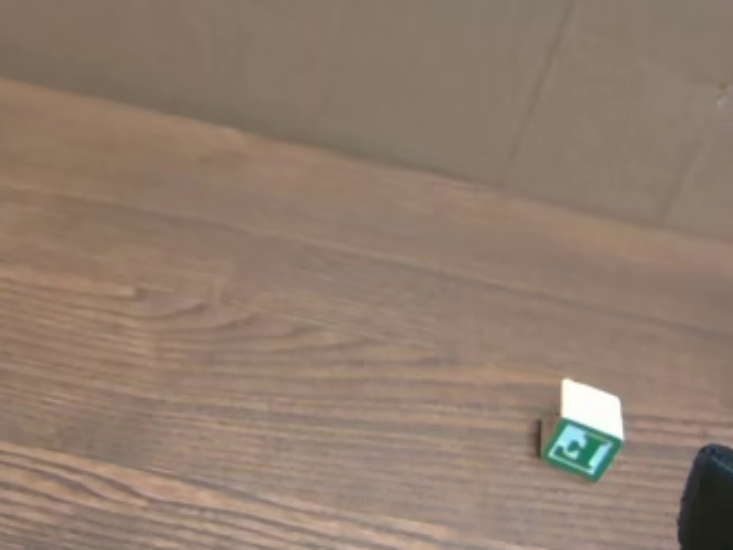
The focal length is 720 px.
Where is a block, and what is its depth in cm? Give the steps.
Position in the image: (581, 436)
Edge pixels: (567, 469), (601, 392)
Size in the image = √((601 − 567)² + (469 − 392)²) = 84 px
Real size ≈ 4.1 cm
Distance = focal length × real size ÷ size in the image = 720 × 4.1 ÷ 84 = 35.1 cm
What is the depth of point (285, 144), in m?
0.61
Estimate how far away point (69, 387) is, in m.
0.33
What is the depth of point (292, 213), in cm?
51.2
